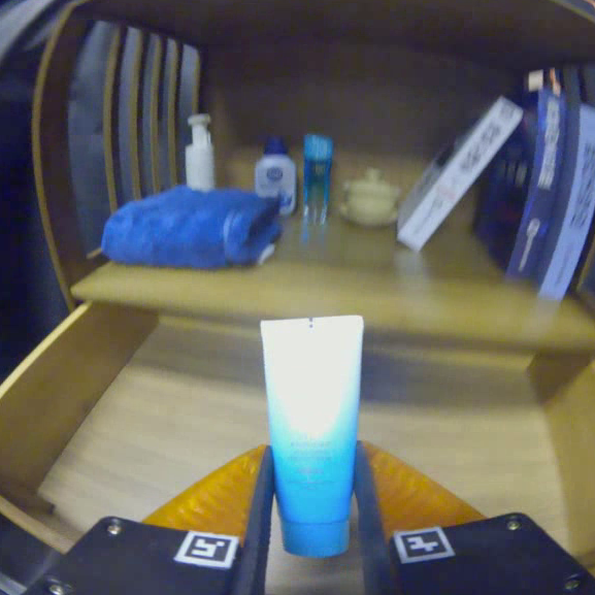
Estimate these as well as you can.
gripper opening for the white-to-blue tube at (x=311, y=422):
3.4 cm
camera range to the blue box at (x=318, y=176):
40.4 cm
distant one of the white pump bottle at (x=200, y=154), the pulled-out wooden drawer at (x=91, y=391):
The white pump bottle
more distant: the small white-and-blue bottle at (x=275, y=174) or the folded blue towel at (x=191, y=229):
The small white-and-blue bottle
